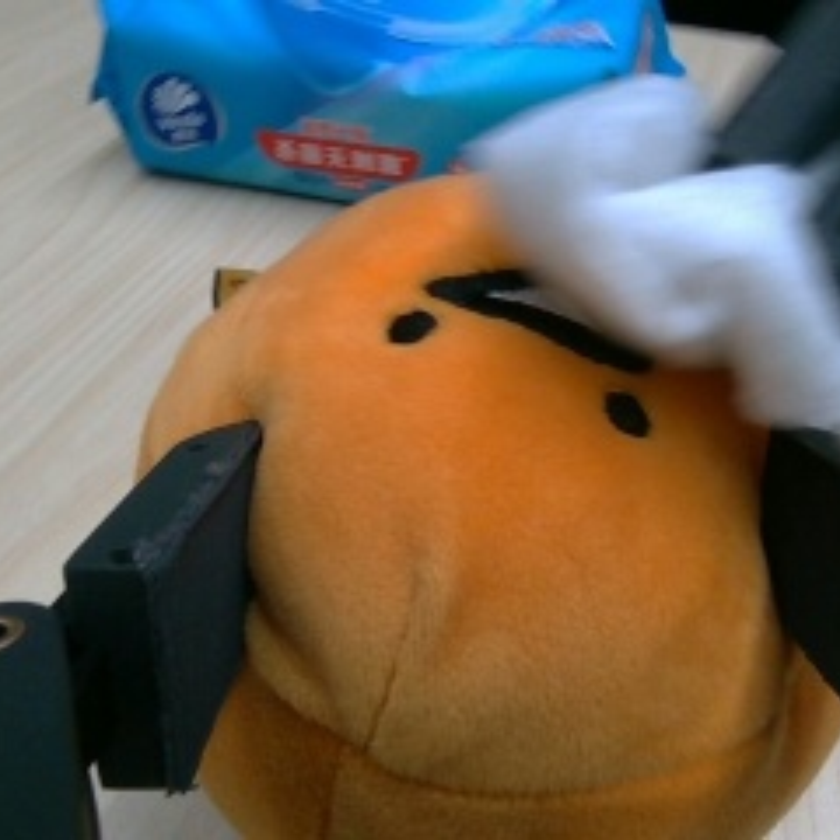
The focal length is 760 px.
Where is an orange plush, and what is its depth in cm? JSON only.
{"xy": [526, 673], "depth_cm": 7.1}
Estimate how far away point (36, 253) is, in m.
0.269
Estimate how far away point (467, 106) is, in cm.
24.2
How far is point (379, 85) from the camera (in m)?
0.245
